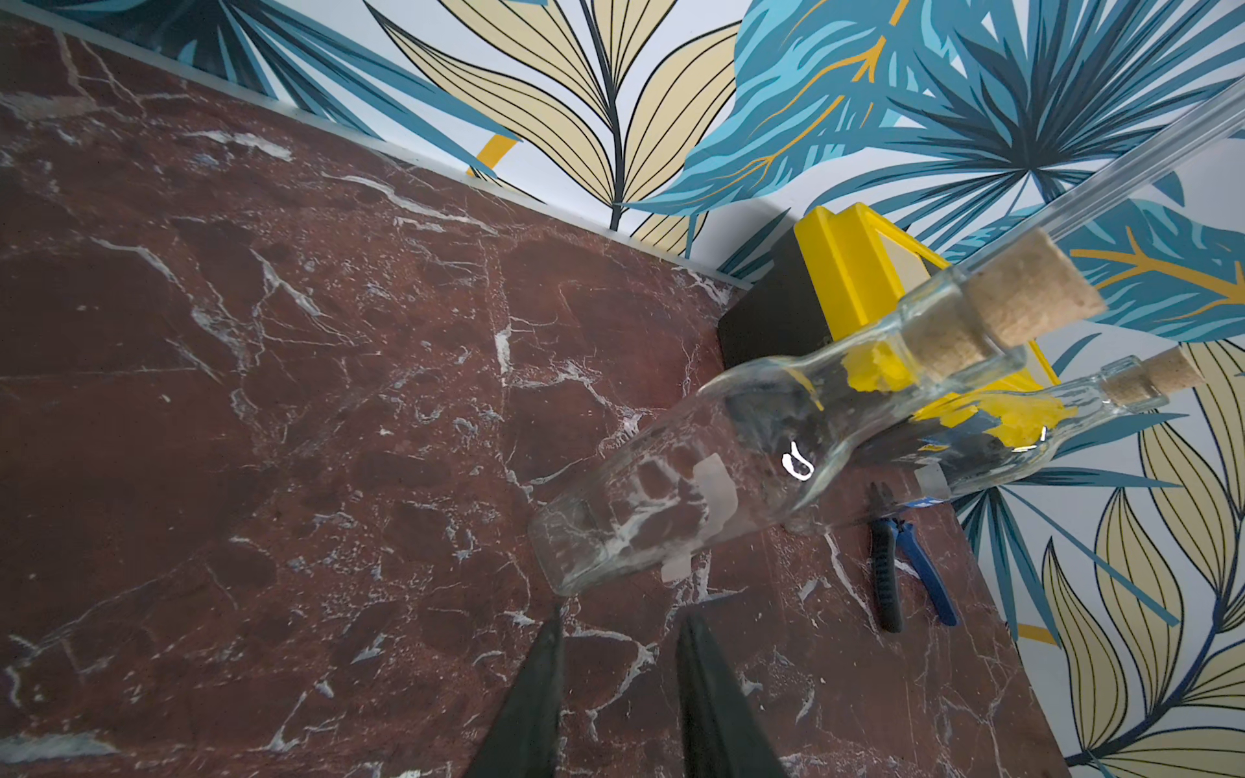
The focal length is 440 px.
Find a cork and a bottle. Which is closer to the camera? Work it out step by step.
Cork: pixel (1031, 293), depth ≈ 10.0 cm
Bottle: pixel (741, 455), depth ≈ 15.4 cm
Depths: 10.0 < 15.4
Answer: cork
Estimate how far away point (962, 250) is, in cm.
64.7
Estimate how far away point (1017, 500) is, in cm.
59.7
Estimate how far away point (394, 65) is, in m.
0.350
